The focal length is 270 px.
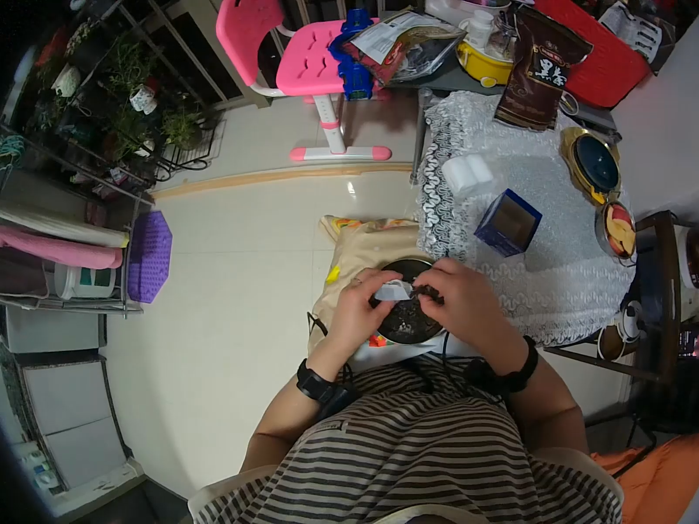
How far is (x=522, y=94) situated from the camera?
0.367m

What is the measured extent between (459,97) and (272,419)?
71.4cm

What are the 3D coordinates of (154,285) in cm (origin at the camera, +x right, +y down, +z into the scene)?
(-103.1, 12.0, 114.0)

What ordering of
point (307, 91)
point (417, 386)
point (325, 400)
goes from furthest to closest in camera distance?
point (307, 91)
point (417, 386)
point (325, 400)

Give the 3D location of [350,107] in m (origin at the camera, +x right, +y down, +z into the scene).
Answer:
(-0.010, -0.689, 1.068)

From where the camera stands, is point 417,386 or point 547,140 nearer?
point 417,386

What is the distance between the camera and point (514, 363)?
0.259 metres

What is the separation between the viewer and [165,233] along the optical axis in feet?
3.730

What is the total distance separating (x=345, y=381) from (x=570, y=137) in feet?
2.316

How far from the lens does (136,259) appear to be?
1.177 meters

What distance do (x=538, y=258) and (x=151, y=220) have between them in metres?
1.627

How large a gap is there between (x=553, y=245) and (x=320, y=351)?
464mm

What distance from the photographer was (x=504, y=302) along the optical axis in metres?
0.405

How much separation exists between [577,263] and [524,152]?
0.259 m

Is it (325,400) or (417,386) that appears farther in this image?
(417,386)

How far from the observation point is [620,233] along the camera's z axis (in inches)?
13.71

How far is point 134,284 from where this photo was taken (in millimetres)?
1110

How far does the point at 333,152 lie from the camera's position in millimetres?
978

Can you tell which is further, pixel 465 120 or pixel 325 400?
pixel 465 120

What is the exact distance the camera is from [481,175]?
409 mm

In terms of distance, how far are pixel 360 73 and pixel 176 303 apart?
49.40 inches

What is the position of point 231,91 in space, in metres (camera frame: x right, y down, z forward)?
(-0.591, -0.808, 1.018)

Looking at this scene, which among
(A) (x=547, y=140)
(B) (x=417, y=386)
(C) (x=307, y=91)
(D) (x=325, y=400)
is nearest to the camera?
(D) (x=325, y=400)
